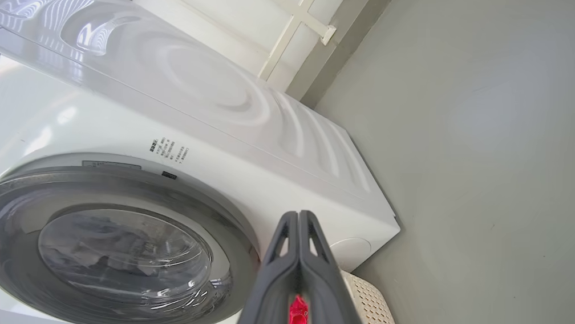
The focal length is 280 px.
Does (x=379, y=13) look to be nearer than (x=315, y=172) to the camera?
No

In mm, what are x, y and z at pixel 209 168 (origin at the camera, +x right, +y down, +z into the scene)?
(-127, 11, 452)

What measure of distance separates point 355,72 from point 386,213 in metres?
0.732

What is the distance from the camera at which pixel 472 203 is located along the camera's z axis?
20.14 inches

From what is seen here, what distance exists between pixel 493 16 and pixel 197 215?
31.09 inches

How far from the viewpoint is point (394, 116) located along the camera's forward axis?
831 mm

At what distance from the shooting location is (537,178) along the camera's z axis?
43.8 cm

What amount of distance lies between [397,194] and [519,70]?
1.130 ft

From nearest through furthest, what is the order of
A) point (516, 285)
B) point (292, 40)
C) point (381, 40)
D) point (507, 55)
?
point (516, 285) < point (507, 55) < point (381, 40) < point (292, 40)

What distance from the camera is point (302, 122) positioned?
77.8 centimetres

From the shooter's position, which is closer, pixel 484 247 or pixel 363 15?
pixel 484 247

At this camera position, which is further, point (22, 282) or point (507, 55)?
point (507, 55)

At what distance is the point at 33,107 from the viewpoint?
37.0 cm

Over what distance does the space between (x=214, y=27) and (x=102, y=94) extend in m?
1.054

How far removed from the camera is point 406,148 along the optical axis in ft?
2.397

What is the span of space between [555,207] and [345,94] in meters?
0.840

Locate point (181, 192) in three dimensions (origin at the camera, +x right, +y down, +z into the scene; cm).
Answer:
(-16.2, 4.6, 42.1)

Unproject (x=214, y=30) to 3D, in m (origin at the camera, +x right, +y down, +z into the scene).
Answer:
(-0.328, -0.580, 1.315)

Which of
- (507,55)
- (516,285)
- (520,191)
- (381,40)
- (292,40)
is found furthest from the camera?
(292,40)

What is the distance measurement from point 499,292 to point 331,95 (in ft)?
3.300

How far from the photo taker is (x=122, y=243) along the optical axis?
53.8 cm

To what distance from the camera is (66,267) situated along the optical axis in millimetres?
536

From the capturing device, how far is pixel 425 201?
0.605m
